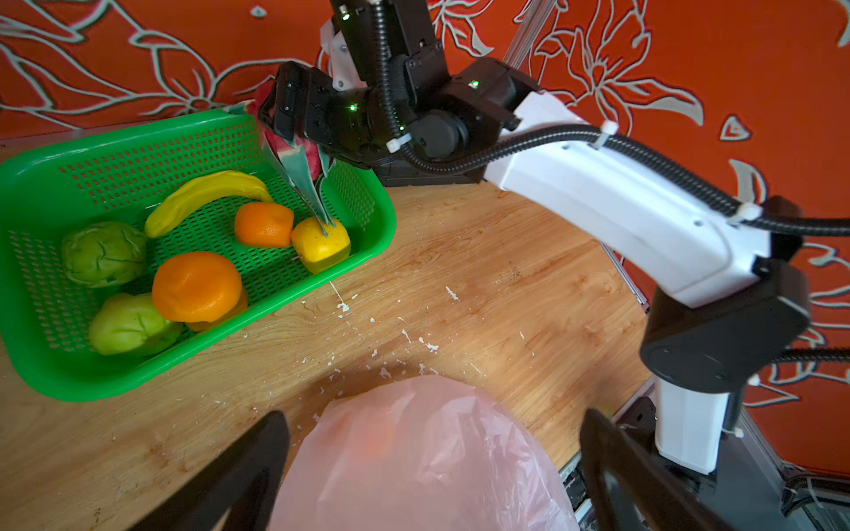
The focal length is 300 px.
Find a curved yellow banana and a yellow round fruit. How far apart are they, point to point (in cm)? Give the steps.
Curved yellow banana: at (207, 193), depth ≈ 41.4 cm
Yellow round fruit: at (321, 244), depth ≈ 38.8 cm
Offset across the image ≈ 18.2 cm
Depth offset = 41.4 - 38.8 = 2.6 cm
Distance = √(offset across the image² + depth offset²) = √(18.2² + 2.6²) = 18.4 cm
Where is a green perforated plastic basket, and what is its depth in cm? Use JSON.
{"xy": [114, 382], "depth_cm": 26.2}
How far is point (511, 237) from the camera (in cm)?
58.8
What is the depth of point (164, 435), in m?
0.333
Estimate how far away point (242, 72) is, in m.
0.488
